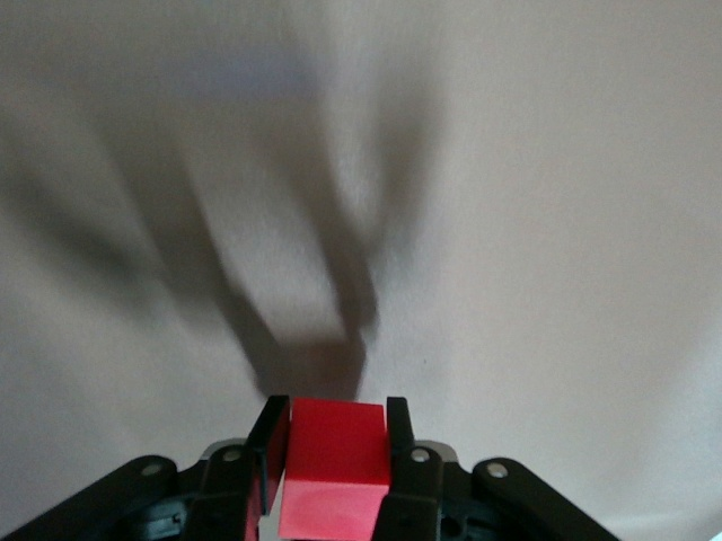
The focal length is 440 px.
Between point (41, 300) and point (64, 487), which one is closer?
point (41, 300)

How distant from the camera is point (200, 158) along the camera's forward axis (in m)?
0.117

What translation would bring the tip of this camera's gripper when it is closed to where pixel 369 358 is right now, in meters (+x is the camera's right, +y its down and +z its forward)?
(0.012, -0.028, 0.013)

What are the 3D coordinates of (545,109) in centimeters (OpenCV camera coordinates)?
(5.1, -4.7, 12.3)

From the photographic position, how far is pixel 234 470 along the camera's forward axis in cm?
11.1

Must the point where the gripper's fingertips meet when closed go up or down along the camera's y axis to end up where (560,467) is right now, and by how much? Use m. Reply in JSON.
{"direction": "down", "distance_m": 0.053}

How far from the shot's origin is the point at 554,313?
0.178m

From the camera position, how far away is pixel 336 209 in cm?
13.3

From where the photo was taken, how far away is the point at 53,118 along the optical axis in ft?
0.344

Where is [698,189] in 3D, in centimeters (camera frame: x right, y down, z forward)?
(11.5, -2.9, 14.9)

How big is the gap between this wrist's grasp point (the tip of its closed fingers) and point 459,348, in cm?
6.2

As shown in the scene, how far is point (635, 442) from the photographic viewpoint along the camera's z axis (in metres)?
0.258

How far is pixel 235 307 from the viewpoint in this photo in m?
0.150

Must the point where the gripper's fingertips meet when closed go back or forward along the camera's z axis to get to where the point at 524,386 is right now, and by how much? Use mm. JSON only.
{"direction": "forward", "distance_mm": 41}

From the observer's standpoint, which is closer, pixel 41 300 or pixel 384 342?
pixel 41 300

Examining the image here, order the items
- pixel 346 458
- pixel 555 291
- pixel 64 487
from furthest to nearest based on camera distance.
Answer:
1. pixel 64 487
2. pixel 555 291
3. pixel 346 458

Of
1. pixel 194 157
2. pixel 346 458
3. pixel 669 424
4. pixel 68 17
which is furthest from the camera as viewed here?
pixel 669 424

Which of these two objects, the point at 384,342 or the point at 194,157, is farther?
the point at 384,342

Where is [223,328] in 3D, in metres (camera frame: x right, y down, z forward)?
(-0.050, 0.019, 0.155)

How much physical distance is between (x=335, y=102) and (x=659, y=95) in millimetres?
95

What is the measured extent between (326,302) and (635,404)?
186 mm

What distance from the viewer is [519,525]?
0.307ft

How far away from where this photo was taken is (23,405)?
15.8cm

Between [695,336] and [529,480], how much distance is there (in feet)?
0.493

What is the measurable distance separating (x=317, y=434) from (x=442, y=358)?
0.064 m

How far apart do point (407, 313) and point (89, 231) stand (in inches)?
4.22

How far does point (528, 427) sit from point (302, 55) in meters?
0.208
